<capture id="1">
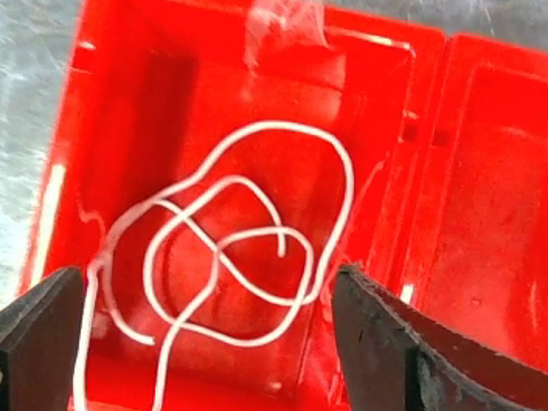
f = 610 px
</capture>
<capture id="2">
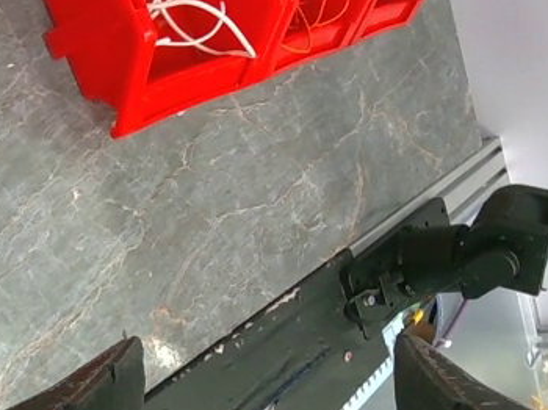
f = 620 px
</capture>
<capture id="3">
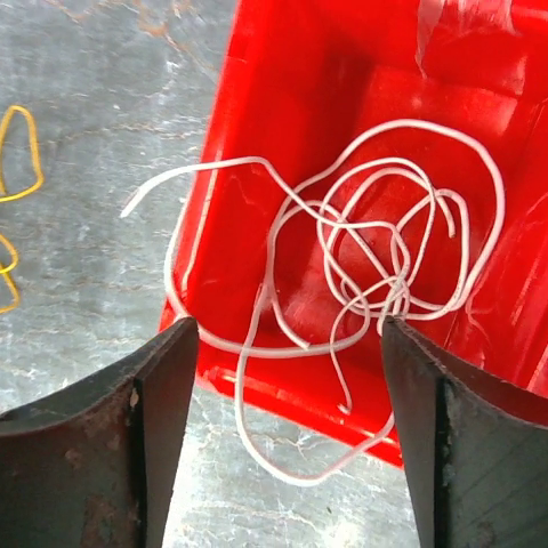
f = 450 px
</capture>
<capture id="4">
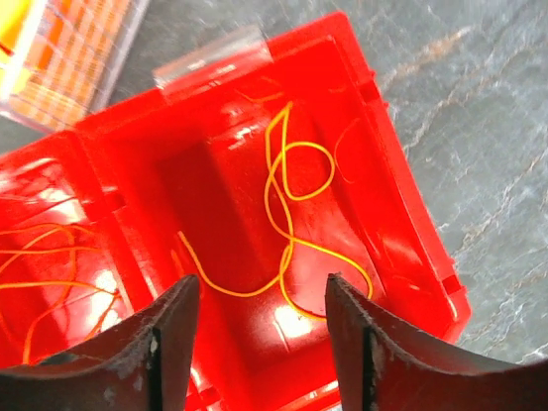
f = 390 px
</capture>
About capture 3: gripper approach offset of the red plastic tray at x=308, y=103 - 10.3 cm.
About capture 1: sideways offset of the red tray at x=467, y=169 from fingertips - Right by 11.6 cm.
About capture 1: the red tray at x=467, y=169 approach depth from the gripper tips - 10.2 cm.
